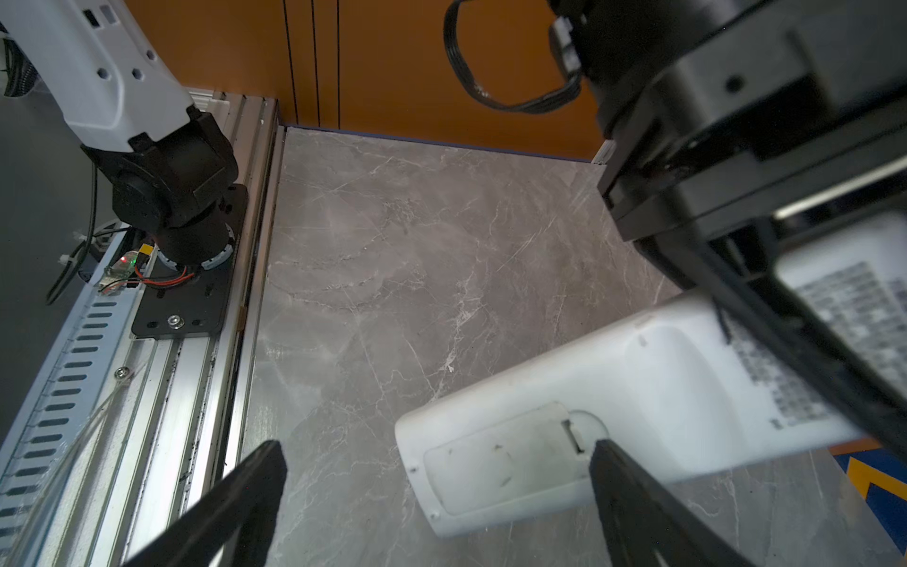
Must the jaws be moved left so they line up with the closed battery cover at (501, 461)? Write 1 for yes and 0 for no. 0
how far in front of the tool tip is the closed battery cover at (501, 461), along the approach 0.5 inches
